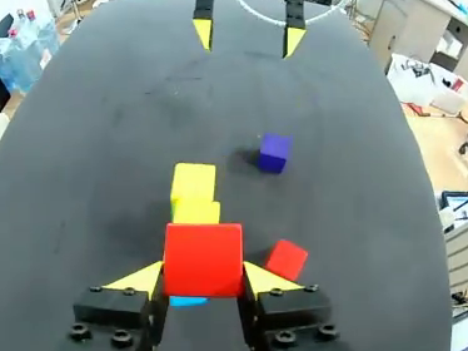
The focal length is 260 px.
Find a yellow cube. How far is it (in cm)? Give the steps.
Pixel: (197, 211)
Edges: (173, 211), (219, 211)
Size in the image = 219 − 173 = 46 px
True size ≈ 3.3 cm
Depth = focal length × true size / size in the image = 260 × 3.3 / 46 = 18.7 cm
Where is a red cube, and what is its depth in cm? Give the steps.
Pixel: (203, 266)
Edges: (164, 260), (242, 260)
Size in the image = 242 − 164 = 78 px
True size ≈ 3.1 cm
Depth = focal length × true size / size in the image = 260 × 3.1 / 78 = 10.3 cm
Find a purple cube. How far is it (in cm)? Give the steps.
Pixel: (274, 148)
Edges: (270, 172), (277, 135)
Size in the image = √((277 − 270)² + (172 − 135)²) = 38 px
True size ≈ 4.3 cm
Depth = focal length × true size / size in the image = 260 × 4.3 / 38 = 29.4 cm
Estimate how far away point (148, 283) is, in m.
0.09
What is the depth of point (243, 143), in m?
0.33
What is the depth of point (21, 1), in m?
1.70
